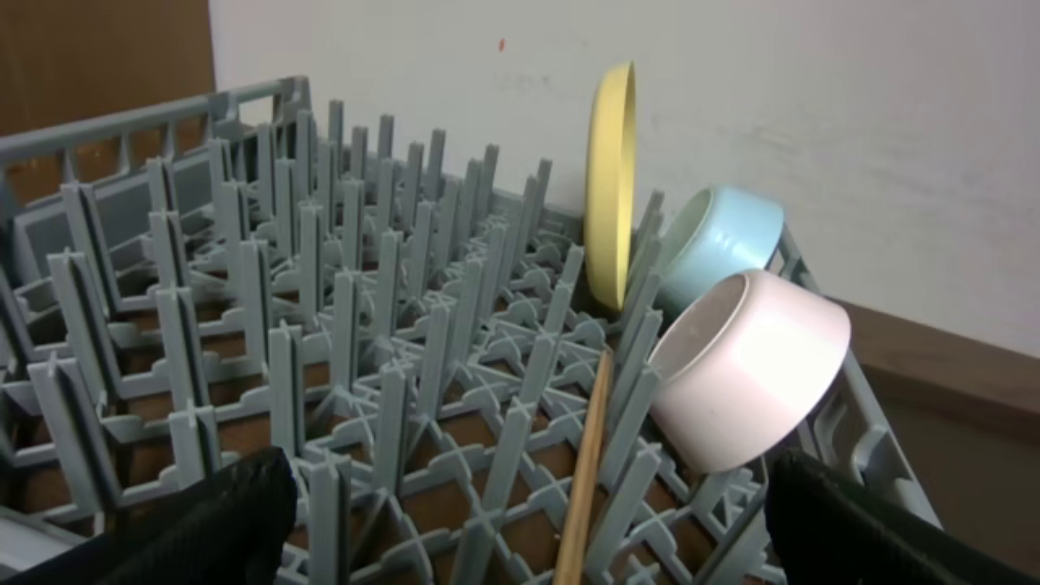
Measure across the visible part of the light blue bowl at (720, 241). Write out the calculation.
Actual size ≈ 9.5 cm
Edges: (660, 270), (777, 204)
Size in pixels = √((777 − 660)² + (270 − 204)²) = 134 px
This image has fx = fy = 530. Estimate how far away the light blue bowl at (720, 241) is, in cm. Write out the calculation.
Depth = focal length × actual size ÷ size in pixels = 530 × 9.5 ÷ 134 = 37.6 cm
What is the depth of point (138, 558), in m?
0.060
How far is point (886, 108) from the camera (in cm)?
50.4
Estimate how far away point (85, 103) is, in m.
0.492
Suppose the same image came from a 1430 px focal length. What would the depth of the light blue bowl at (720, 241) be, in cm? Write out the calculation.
Depth = focal length × actual size ÷ size in pixels = 1430 × 9.5 ÷ 134 = 101.4 cm
